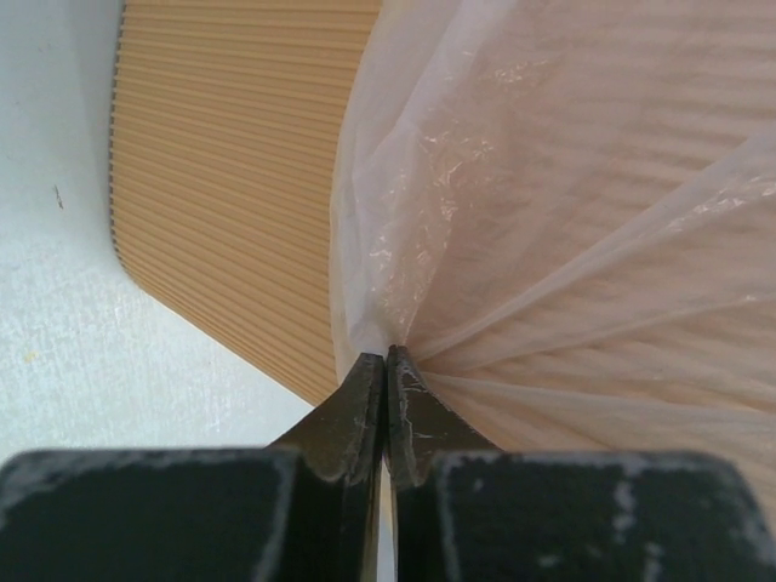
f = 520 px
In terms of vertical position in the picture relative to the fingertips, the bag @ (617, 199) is further up.
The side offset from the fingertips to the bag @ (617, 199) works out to 2.0 inches right.
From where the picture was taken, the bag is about 4.5 inches away.
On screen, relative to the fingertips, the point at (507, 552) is lower.
